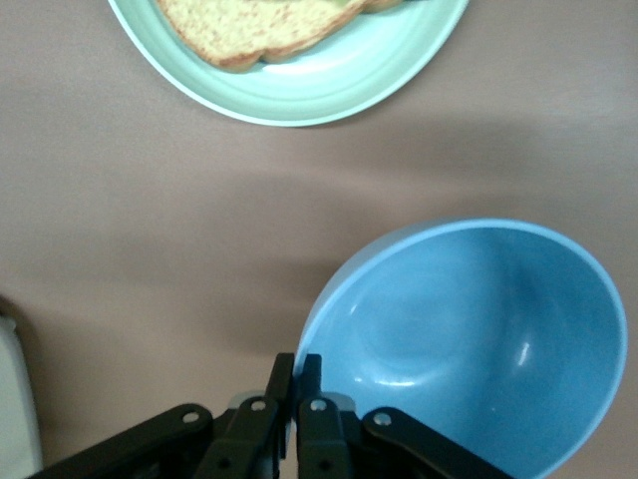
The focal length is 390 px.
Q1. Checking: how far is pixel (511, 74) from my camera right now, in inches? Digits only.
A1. 9.0

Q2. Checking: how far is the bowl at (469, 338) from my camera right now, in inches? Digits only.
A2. 7.6

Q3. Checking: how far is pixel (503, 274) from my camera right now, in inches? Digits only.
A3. 7.0

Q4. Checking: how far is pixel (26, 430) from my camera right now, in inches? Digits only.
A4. 11.8

